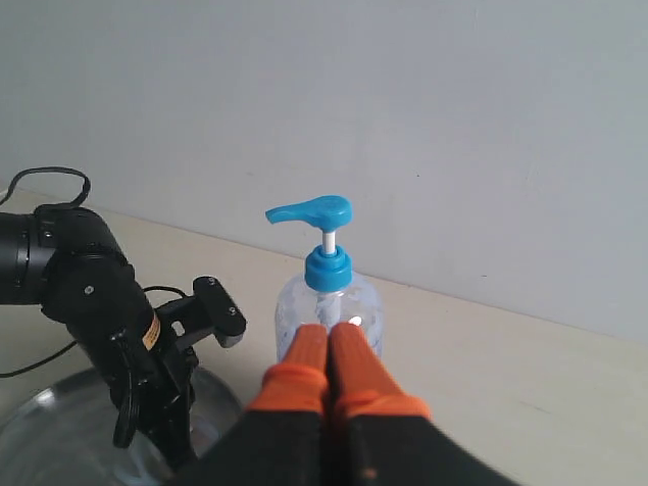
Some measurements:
90 centimeters: is the spot at pixel column 125, row 303 farther than that from the camera? Yes or no?
No.
From where this photo was taken, how far away is the spot at pixel column 55, row 122? Round it.
Around 84 centimeters.
Quick one: depth of the spot at pixel column 117, row 265? Round it.
Close to 38 centimeters.
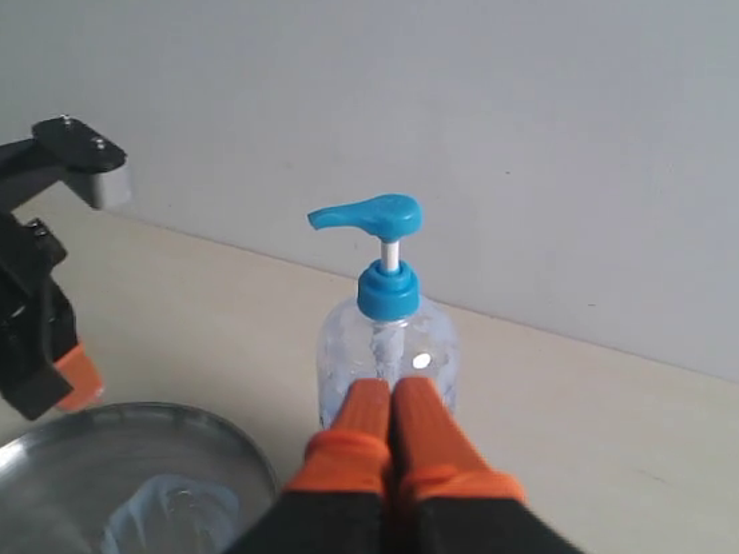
170 centimeters: is the spot at pixel column 215, row 212 farther than that from the camera? Yes or no?
No.
From where this photo was taken, how far away is the spot at pixel column 392, row 278? Round it.
Around 37 centimeters.
Quick one: depth of the spot at pixel column 183, row 87? Round it.
Close to 72 centimeters.
